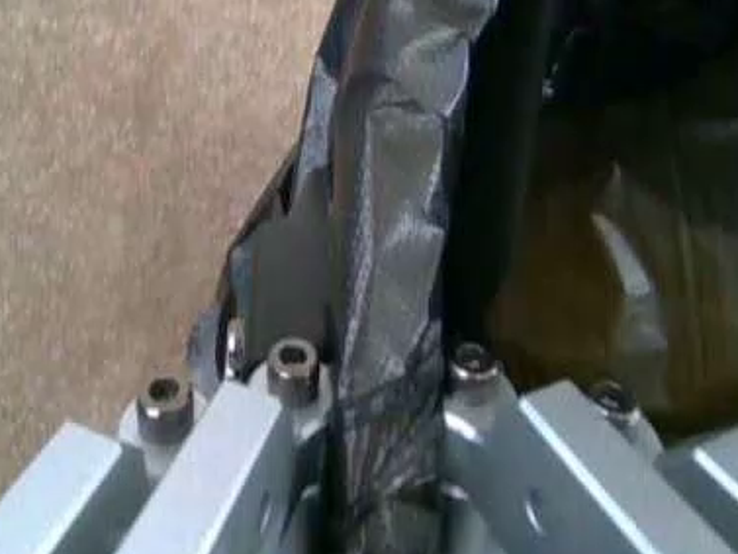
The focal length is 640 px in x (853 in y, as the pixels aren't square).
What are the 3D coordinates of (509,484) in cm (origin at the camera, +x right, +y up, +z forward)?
(1.8, -2.0, 8.9)

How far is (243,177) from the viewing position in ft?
1.356

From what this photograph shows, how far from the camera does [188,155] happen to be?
0.394 m

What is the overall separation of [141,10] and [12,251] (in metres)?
0.144

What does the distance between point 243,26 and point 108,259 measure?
15.9cm

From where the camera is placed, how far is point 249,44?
43.3cm

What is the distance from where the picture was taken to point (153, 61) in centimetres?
39.1

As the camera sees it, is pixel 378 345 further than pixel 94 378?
No

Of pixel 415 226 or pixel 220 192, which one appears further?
pixel 220 192

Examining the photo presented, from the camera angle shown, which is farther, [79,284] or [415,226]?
[79,284]

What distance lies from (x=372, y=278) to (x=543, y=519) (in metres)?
0.032

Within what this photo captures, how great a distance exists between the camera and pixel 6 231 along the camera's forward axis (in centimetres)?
32.8

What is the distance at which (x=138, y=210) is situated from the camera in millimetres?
371

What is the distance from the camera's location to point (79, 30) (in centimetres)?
36.8

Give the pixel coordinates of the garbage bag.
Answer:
(421, 147)

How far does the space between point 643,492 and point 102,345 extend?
12.84 inches

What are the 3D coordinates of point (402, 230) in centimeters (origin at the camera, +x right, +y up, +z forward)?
(0.5, 0.5, 9.6)

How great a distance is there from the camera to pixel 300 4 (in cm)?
46.2
